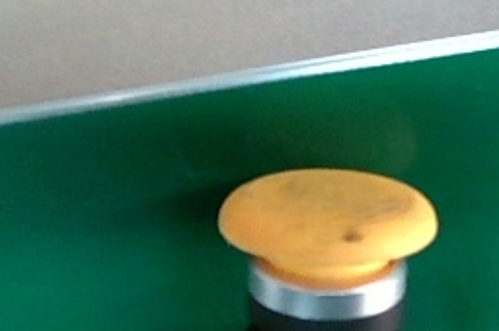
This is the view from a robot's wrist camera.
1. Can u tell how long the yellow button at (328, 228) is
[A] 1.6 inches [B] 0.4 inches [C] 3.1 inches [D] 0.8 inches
A
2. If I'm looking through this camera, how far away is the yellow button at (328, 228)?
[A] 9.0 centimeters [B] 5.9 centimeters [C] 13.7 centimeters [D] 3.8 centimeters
C
